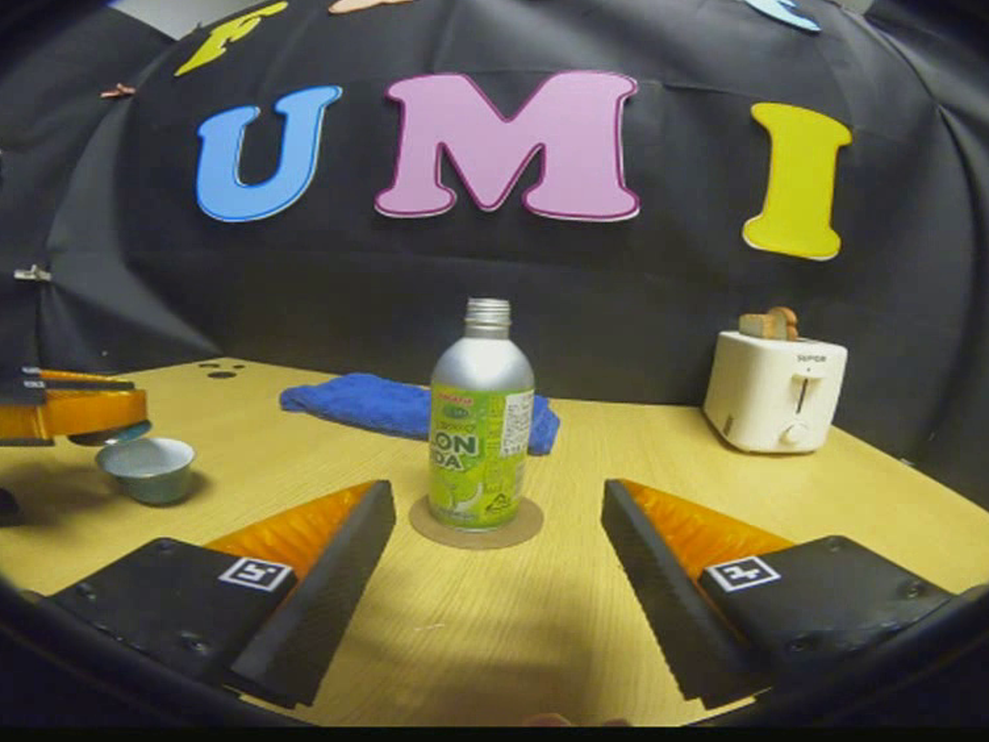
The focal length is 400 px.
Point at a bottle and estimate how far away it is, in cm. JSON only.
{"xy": [482, 375], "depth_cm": 23.0}
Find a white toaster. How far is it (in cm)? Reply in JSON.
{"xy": [775, 386], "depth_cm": 36.2}
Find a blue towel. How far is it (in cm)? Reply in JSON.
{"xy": [366, 401], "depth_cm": 43.9}
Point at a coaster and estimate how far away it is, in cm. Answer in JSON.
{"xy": [524, 526], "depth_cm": 26.2}
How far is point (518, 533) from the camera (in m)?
0.25
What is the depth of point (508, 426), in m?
0.24
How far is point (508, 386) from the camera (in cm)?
23.4
